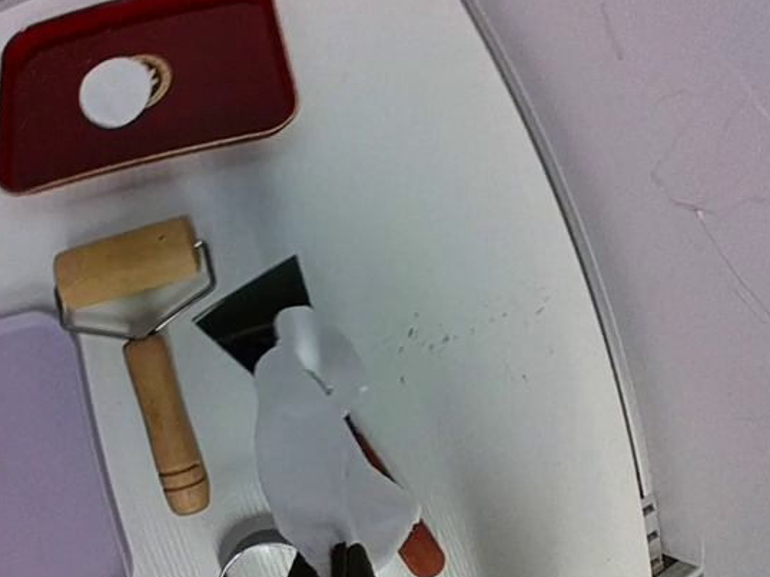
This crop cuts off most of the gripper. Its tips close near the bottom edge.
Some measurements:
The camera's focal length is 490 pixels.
Is the red tray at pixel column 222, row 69 to the gripper's left or to its right?
A) left B) right
A)
Fingertips to the ragged dough scrap: how far?
2.6 cm
How far forward must the end effector still travel before its fingertips draw even with the red tray?
A) 33.9 cm B) 55.0 cm C) 20.9 cm D) 89.3 cm
A)
How much do I need to move up or down, in my own frame, to center the gripper on the red tray?
A) down: 10.4 cm B) up: 10.4 cm
B)
